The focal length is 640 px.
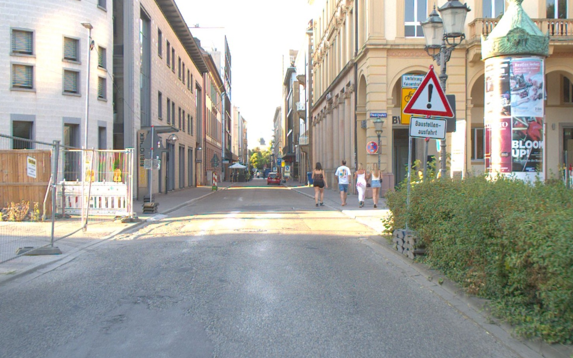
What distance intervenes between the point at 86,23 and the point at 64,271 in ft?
57.3

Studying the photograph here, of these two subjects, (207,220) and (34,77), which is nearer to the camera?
(207,220)

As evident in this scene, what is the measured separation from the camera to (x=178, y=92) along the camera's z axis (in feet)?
156

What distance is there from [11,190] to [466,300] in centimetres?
1567

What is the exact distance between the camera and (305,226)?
1661 centimetres

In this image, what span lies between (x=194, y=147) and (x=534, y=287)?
5413cm

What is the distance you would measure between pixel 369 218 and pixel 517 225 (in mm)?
12389

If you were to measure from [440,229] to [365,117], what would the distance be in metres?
26.6

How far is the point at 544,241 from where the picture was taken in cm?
564

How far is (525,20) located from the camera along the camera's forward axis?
48.0ft

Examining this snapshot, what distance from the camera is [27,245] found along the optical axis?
12072 millimetres

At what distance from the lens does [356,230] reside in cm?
1580

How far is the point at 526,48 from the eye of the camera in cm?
1450

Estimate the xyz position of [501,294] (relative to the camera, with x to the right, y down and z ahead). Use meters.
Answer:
(2.34, 1.20, 7.07)

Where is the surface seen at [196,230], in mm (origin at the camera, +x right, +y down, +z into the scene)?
(-2167, 1188, 15464)

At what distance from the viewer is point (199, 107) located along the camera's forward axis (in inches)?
2619

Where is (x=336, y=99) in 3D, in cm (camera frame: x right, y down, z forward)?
(350, -531, 4491)

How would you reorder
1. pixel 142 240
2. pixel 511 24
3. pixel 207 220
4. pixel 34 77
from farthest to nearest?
pixel 34 77
pixel 207 220
pixel 511 24
pixel 142 240

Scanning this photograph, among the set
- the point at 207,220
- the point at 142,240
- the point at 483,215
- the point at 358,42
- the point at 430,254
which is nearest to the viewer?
the point at 483,215

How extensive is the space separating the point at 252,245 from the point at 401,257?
3.05 m

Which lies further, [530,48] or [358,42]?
[358,42]

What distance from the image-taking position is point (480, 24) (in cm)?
3061

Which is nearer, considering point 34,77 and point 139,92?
point 34,77
